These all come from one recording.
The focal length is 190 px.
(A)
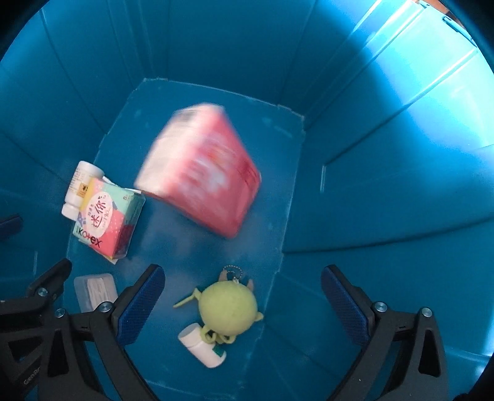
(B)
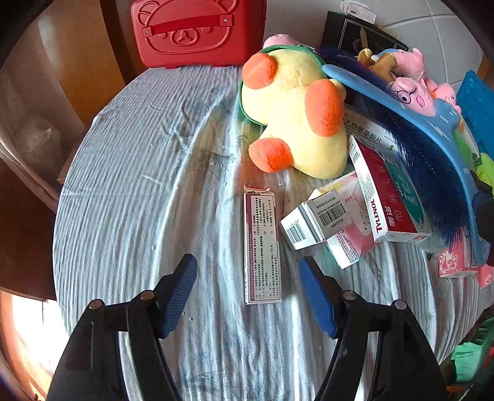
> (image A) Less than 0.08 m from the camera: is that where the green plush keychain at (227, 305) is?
no
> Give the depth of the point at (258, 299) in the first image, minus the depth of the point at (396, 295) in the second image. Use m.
0.074
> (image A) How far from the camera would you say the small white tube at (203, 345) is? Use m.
0.171
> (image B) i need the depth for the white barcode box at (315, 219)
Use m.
0.117
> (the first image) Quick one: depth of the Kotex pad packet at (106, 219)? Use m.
0.167
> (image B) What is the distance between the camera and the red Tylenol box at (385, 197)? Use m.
0.118
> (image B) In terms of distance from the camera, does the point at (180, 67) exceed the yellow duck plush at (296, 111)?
yes
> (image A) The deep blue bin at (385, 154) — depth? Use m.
0.108
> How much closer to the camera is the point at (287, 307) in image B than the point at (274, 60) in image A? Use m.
0.048
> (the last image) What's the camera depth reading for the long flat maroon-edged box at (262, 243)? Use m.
0.155
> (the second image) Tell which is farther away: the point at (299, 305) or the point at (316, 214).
point at (299, 305)
